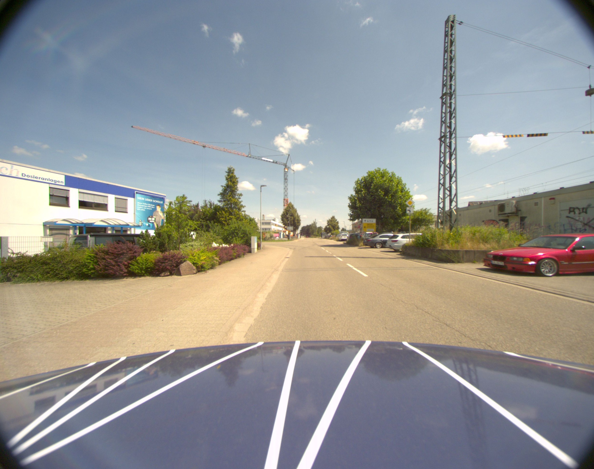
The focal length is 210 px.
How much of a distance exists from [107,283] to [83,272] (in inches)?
38.4

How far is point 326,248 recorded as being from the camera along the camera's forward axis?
23878mm

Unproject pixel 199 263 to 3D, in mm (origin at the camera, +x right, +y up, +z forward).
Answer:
(-3992, -1068, 8428)

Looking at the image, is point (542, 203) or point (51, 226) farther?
point (51, 226)

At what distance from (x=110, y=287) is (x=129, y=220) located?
52.3 feet

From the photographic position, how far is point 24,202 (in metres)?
13.4

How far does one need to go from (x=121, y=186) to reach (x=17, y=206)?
258 inches

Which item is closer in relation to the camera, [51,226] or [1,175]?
[1,175]

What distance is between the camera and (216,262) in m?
9.30

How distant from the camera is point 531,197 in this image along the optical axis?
12.0m

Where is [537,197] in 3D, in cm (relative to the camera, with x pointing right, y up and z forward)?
(1330, 220, 1162)

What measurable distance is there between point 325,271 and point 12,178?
20.0 meters

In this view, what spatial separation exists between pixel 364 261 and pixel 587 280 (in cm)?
771

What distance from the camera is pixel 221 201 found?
22173 millimetres

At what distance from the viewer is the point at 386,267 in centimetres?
993

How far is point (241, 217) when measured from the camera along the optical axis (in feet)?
72.4

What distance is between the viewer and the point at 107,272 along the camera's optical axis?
24.9ft

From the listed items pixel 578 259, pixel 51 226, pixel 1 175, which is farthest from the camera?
pixel 51 226

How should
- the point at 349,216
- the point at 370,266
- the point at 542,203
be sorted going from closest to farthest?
the point at 370,266, the point at 542,203, the point at 349,216

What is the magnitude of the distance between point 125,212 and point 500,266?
2605cm

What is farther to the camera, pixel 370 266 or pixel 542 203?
pixel 542 203

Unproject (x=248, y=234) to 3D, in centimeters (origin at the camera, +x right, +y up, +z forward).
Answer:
(-419, 20, 1776)

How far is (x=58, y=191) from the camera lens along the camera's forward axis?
16.5m
